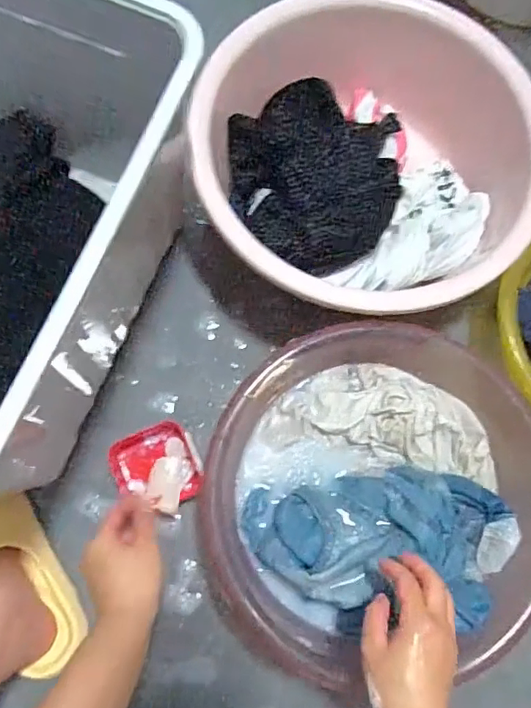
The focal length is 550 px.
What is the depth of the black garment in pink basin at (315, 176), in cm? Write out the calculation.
Edge pixels: (315, 77), (315, 276)
Actual size ~ 23.9 cm
Size in the image = 276 - 77 = 199 px
Depth = focal length * actual size / size in the image = 550 * 23.9 / 199 = 66.1 cm
